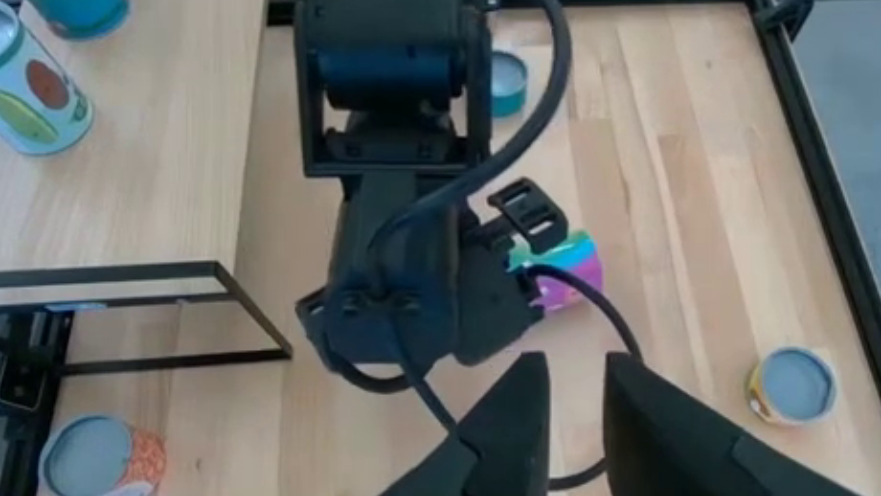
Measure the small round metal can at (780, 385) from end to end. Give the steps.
Actual size ≈ 7.1 cm
Edge pixels: (747, 385), (834, 385)
Apparent size = 834 - 747 = 87 px
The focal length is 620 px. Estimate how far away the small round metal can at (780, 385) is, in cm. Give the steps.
Distance from the camera = focal length · actual size / apparent size = 620 · 7.1 / 87 = 50.6 cm
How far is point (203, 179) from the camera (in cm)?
44.6
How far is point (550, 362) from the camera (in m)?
0.552
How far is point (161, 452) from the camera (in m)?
0.501
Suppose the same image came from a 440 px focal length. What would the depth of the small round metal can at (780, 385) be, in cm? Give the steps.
Distance from the camera = focal length · actual size / apparent size = 440 · 7.1 / 87 = 35.9 cm
